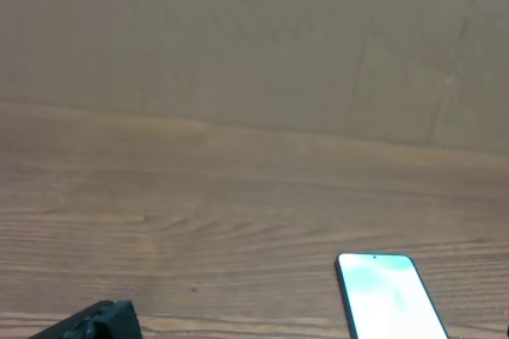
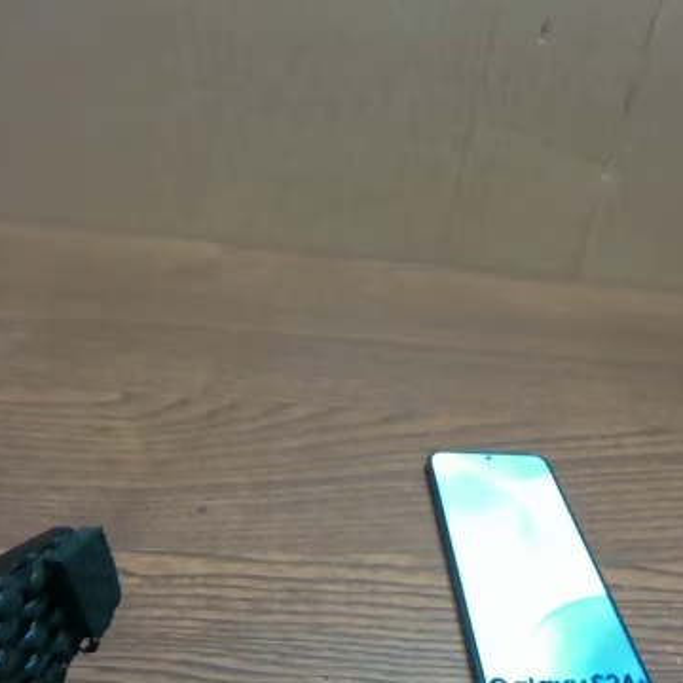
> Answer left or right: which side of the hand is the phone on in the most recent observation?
right
